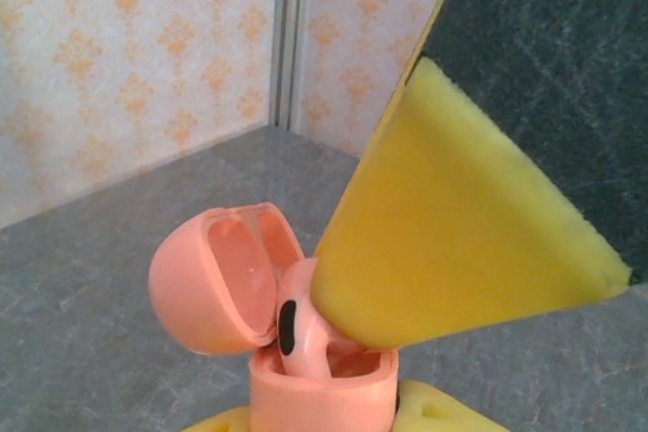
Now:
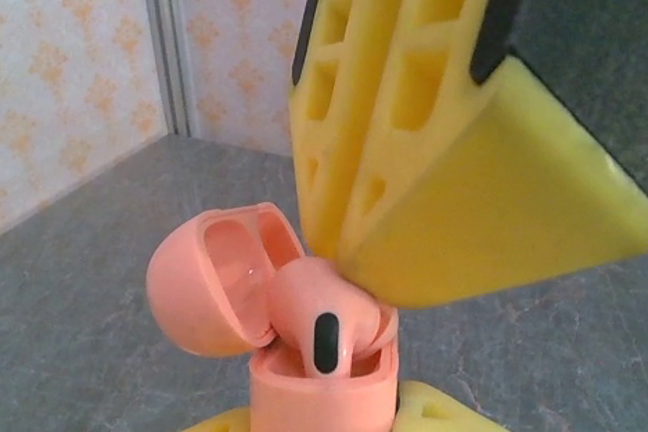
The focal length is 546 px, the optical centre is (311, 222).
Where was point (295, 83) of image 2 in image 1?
moved
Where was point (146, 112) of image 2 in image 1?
[252, 99]
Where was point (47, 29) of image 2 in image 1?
[182, 4]
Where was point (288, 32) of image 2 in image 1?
[409, 45]
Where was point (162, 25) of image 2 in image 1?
[286, 18]
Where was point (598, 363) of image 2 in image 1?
out of view
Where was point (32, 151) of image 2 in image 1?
[144, 116]
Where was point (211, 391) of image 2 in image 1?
hidden
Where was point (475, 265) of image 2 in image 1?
moved
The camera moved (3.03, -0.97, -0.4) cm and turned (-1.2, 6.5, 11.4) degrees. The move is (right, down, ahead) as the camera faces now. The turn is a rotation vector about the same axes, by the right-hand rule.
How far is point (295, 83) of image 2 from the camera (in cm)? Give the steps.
In image 1: it moved, so can't triangulate
Estimated depth ≈ 10.6 cm
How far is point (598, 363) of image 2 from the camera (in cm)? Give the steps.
In image 1: out of view, so can't triangulate
Estimated depth ≈ 46.5 cm
